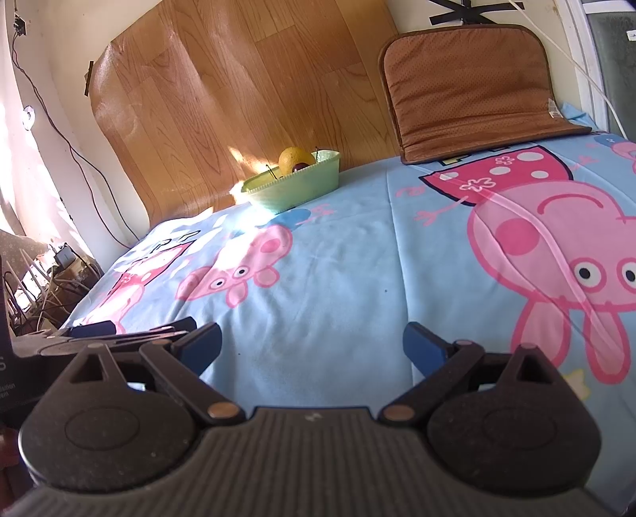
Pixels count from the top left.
### what is distance of pixel (389, 33) to the camera
Answer in centimetres.
43.1 cm

### Guess how far pixel (229, 10) is from the lens. Answer in centimetres.
43.7 cm

### Please estimate how far pixel (400, 92) lies from pixel (291, 404). Answer in centimetres.
55.0 cm

### Pixel (260, 240) is how far from the camera (centimetres)?
39.4 cm

